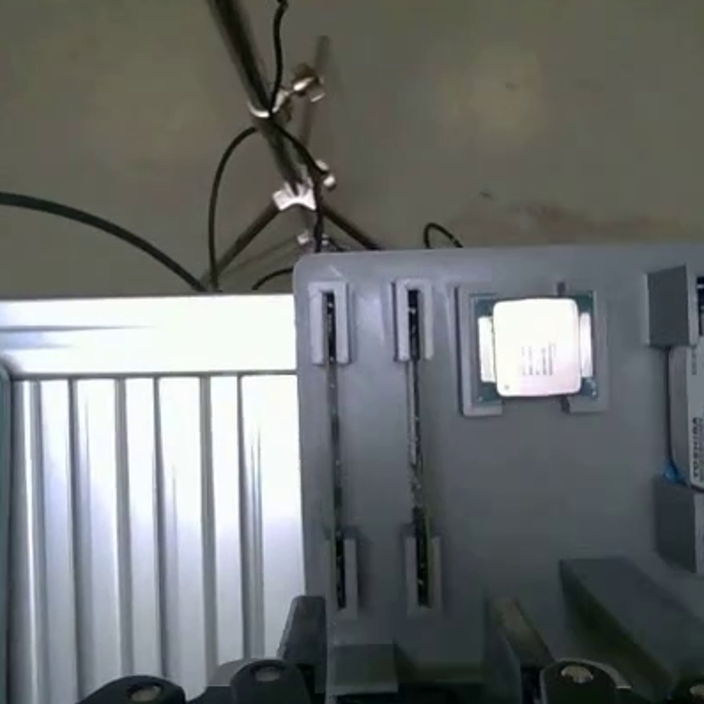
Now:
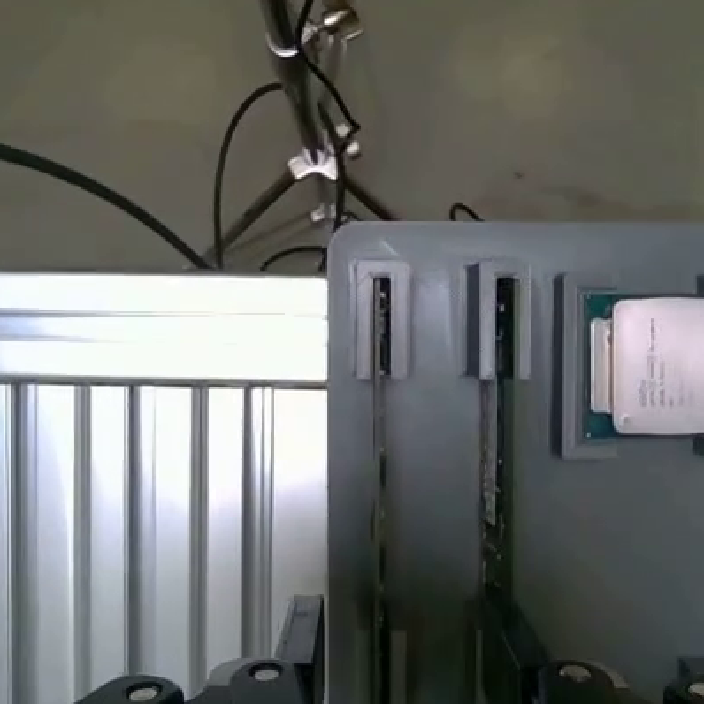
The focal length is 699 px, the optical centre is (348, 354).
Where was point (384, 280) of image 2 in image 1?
[330, 294]
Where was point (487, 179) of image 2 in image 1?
[458, 200]
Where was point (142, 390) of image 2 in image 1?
[162, 380]
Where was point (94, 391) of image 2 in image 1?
[128, 383]
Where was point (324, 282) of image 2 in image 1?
[292, 297]
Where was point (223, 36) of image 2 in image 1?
[211, 79]
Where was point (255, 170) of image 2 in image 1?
[247, 201]
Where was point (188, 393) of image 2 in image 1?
[196, 381]
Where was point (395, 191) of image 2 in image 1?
[372, 216]
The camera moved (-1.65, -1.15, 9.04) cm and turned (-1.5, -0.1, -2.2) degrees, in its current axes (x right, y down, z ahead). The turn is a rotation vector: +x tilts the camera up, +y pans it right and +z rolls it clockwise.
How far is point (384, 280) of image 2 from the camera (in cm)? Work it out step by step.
In image 1: (330, 294)
Lens distortion: small
With the camera's turn undone = (330, 294) rotated by (1.5, 0.1, 2.2) degrees = (334, 275)
Disparity in x = 334 - 384 = -50 px
Pixels from centre = 334 - 348 = -14 px
Depth = (focal length · move right - pixels from centre · move ahead) / disparity = (699 · (-1.65) - (-14) · 9.04) / (-50) = (-1153.35 - (-126.56)) / (-50) = -1026.79 / (-50) = 20.5 cm
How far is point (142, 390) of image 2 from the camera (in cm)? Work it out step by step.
In image 1: (162, 380)
Lens distortion: small
With the camera's turn undone = (162, 380) rotated by (1.5, 0.1, 2.2) degrees = (163, 355)
Disparity in y = 355 - 390 = -35 px
Pixels from centre = 355 - 354 = 1 px
Depth = (focal length · move down - pixels from centre · move ahead) / disparity = (699 · (-1.15) - 1 · 9.04) / (-35) = (-803.85 - 9.04) / (-35) = -812.89 / (-35) = 23.2 cm
